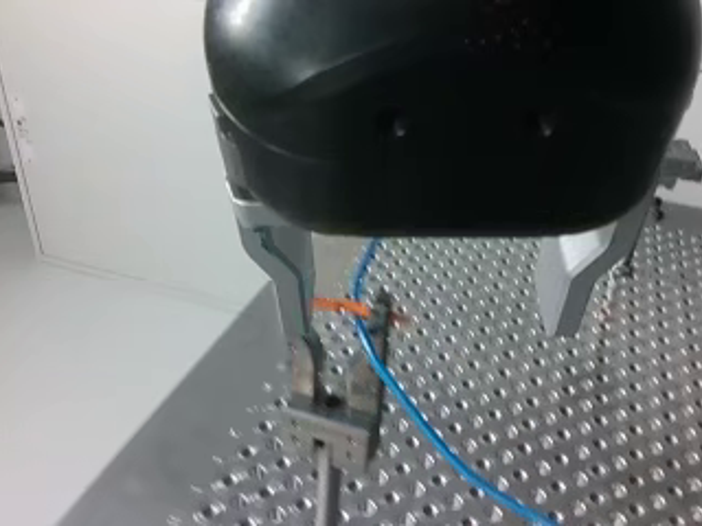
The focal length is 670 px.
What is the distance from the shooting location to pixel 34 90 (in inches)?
58.46

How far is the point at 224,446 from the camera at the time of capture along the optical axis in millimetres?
360

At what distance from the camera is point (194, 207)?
1.495 meters

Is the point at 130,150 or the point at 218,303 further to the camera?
the point at 218,303

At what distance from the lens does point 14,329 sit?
153.3cm

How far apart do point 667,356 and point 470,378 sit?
0.145 meters

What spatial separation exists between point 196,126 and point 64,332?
56.8 cm

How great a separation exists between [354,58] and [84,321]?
5.340 feet

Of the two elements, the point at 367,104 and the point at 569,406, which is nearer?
the point at 367,104

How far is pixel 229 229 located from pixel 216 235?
42 millimetres

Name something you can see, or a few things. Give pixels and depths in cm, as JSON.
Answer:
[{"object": "clip", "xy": [334, 432], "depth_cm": 21.0}, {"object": "worktop", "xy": [672, 417], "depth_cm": 39.9}, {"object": "post", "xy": [327, 498], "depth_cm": 23.6}]

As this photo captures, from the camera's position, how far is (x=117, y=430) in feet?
4.285

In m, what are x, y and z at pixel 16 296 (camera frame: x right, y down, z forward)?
(-0.800, 0.082, 1.635)

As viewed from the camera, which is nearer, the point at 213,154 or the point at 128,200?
the point at 213,154

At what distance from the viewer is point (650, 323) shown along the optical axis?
0.480m

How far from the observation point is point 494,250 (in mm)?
555

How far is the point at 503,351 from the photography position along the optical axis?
0.442 meters

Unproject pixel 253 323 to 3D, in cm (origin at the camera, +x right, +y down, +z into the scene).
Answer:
(-6.6, 4.1, 45.2)
